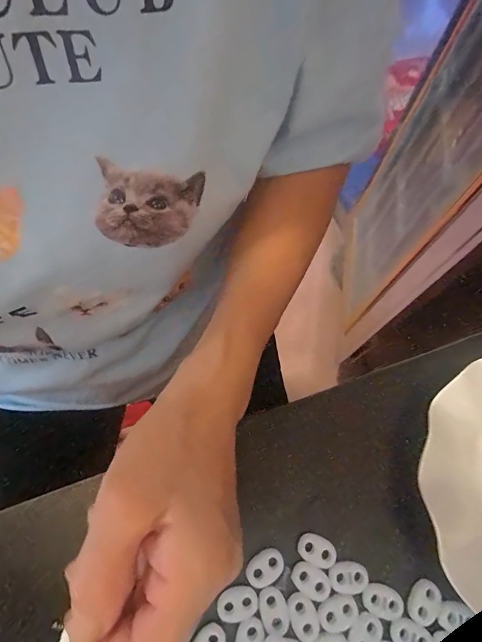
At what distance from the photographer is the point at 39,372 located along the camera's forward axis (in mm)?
292

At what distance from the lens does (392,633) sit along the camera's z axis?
0.190 metres

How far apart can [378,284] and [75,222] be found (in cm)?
79.2

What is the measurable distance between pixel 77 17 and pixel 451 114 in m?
0.665

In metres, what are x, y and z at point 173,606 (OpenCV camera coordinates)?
(-0.024, 0.104, 0.125)

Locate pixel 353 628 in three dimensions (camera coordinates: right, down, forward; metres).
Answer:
(0.062, 0.170, 0.190)

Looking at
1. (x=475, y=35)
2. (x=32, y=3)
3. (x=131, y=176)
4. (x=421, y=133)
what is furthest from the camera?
(x=421, y=133)

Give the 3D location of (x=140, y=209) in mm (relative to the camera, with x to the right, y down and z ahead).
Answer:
(-52, -58, 181)

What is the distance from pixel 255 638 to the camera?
0.186 meters

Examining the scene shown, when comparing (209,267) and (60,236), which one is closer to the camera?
(60,236)

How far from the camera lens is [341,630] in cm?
18.9

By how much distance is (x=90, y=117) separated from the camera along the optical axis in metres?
0.152

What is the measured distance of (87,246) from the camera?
0.187 meters

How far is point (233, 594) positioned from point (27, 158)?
24.7 cm

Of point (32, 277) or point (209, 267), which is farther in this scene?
point (209, 267)

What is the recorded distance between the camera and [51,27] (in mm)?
131

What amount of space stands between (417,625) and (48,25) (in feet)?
1.099

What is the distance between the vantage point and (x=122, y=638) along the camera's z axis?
0.436ft

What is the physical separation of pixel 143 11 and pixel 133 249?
4.08 inches

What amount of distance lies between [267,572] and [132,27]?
27.3 centimetres

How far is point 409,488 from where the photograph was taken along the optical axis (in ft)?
0.700

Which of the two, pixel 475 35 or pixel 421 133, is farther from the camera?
pixel 421 133

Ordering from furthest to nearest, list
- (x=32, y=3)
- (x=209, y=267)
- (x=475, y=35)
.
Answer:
(x=475, y=35)
(x=209, y=267)
(x=32, y=3)
